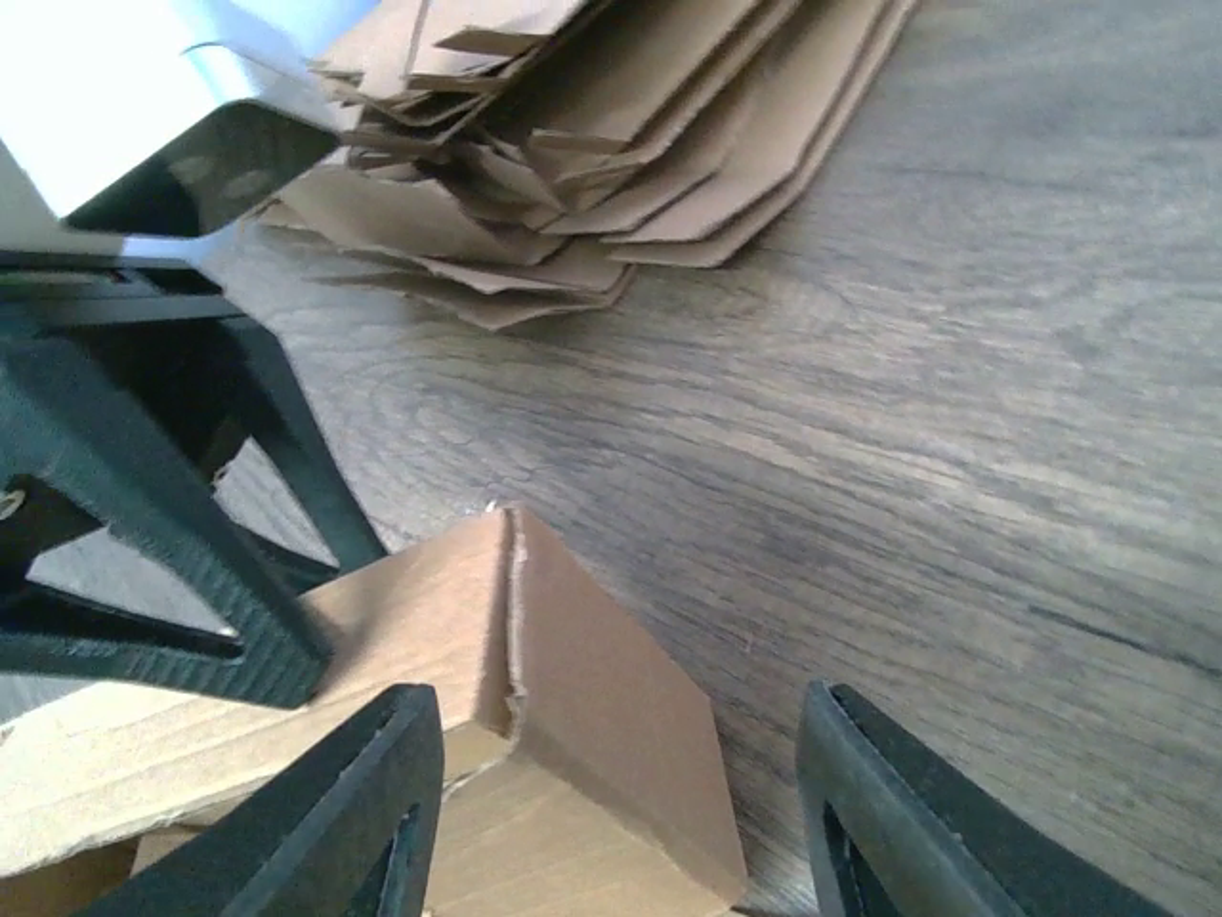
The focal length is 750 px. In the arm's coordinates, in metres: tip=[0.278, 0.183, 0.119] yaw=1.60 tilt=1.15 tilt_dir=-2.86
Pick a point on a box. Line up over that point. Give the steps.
Box: at (587, 797)
Where the gripper would land: (844, 856)
Gap right in the image ~ -0.026 m
Gap up in the image ~ 0.001 m
Image right, in the arm's axes = (cos(yaw), sin(yaw)) = (cos(1.60), sin(1.60)) = (-0.029, 1.000)
Image up, in the arm's axes = (-sin(yaw), cos(yaw)) = (-1.000, -0.029)
Move = gap right * image right + gap up * image up = -0.026 * (-0.029, 1.000) + 0.001 * (-1.000, -0.029) = (0.000, -0.026) m
Goal = tip + move = (0.278, 0.183) + (0.000, -0.026) = (0.278, 0.157) m
Distance to move = sqrt(0.000**2 + (-0.026)**2) = 0.026 m
Lined up before the move (within 0.02 m)? 0.026 >= 0.02, so no
